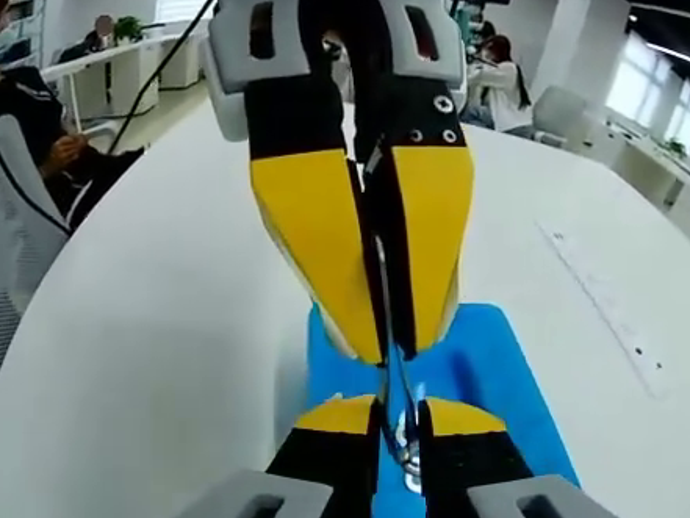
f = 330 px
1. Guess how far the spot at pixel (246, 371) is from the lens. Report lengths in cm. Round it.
20
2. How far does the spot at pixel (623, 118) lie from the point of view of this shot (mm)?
3346
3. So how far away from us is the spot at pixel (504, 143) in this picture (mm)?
691
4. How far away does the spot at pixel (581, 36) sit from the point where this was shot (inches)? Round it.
99
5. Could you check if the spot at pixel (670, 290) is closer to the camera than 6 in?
No.
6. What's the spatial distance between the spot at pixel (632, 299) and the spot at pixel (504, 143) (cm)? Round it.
52
